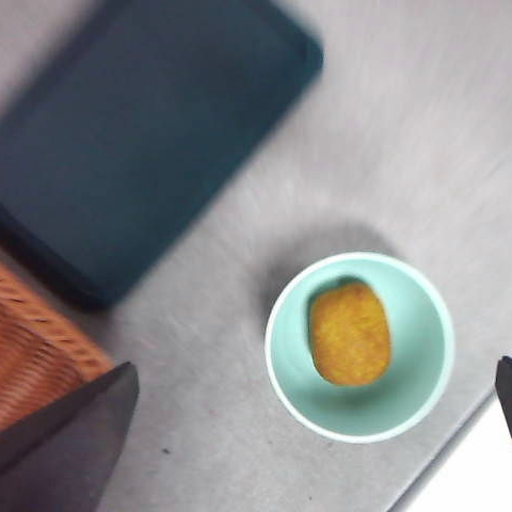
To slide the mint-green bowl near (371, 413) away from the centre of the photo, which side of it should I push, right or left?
Left

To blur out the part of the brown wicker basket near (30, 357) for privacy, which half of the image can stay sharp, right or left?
Right

